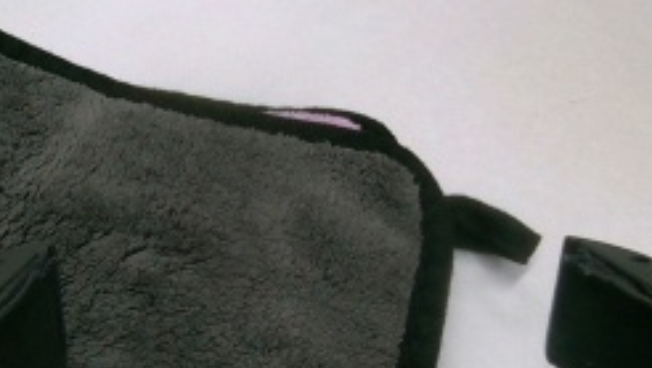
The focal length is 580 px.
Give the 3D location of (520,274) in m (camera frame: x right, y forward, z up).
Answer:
(0.058, 0.183, -0.028)

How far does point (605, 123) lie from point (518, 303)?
98mm

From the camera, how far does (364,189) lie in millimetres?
167

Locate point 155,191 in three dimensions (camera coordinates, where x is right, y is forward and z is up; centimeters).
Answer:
(-4.7, 15.3, -0.2)

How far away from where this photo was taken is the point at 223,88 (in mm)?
212

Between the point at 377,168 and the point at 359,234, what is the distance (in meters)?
0.022

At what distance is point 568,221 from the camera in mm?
201

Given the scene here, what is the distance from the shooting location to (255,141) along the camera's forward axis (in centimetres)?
17.0

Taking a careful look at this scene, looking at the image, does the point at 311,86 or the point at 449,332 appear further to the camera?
the point at 311,86

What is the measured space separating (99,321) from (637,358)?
0.347 feet

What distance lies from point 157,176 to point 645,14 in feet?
0.812

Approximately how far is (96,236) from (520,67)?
0.606 ft

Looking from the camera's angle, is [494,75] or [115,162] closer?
[115,162]

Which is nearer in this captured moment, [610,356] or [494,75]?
[610,356]

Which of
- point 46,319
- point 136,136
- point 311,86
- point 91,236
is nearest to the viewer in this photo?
point 46,319

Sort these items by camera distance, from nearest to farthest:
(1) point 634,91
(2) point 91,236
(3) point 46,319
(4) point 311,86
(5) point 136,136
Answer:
(3) point 46,319 → (2) point 91,236 → (5) point 136,136 → (4) point 311,86 → (1) point 634,91

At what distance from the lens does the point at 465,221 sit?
18.5cm

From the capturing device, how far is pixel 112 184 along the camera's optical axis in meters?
0.152

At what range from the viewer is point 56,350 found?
8.8 cm

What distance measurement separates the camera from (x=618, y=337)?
0.279 feet

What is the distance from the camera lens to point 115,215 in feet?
0.484

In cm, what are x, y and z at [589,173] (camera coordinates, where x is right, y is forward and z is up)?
(9.1, 21.7, 0.3)

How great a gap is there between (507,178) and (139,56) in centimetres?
14.0
